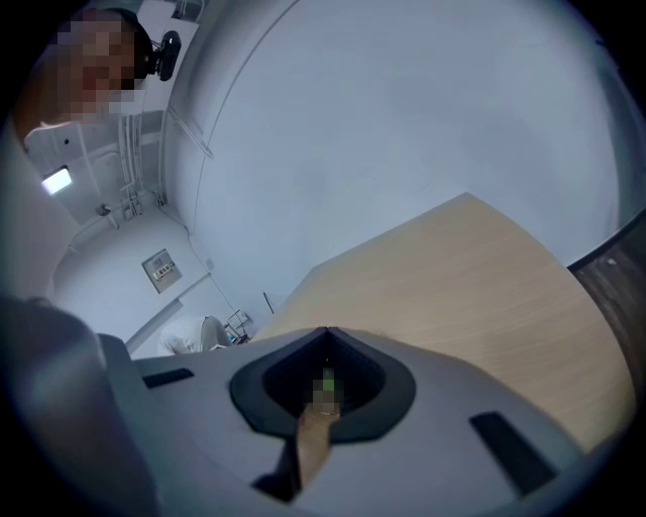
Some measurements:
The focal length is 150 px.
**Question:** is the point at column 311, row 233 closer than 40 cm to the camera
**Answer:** no

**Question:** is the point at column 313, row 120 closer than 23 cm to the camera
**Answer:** no

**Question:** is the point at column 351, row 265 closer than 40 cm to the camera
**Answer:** no

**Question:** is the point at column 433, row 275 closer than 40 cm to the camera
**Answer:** yes

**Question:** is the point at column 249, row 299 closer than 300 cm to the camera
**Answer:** yes

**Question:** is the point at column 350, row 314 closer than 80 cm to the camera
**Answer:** yes

